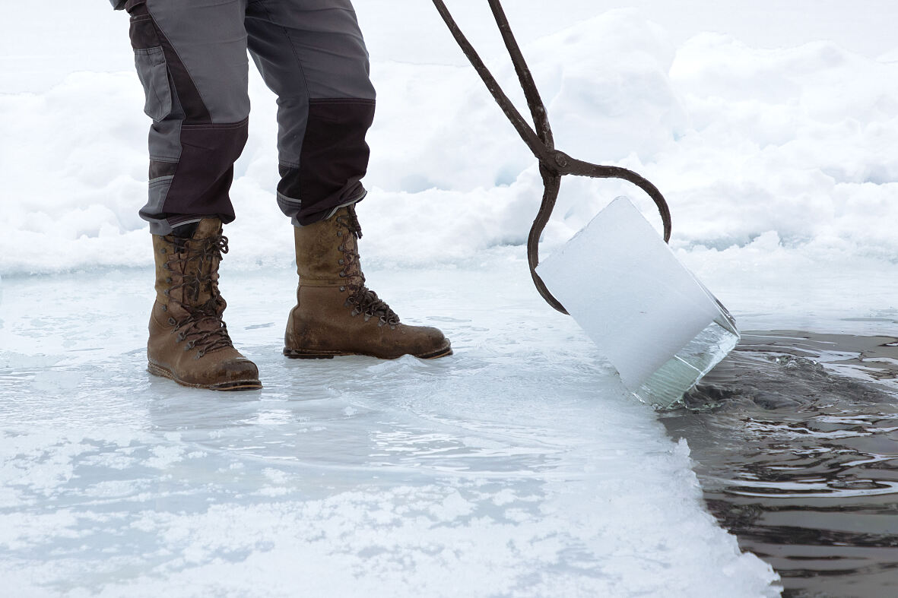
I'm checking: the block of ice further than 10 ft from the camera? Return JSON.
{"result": false}
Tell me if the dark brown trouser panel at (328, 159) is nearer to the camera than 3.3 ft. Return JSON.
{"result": false}
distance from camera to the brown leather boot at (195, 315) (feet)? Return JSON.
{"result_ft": 7.2}
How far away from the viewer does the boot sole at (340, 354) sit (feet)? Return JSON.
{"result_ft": 7.7}
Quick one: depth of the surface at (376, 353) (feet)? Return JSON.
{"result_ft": 7.6}
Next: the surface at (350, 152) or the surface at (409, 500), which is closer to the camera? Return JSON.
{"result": "surface at (409, 500)"}
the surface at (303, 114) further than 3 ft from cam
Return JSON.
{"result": true}
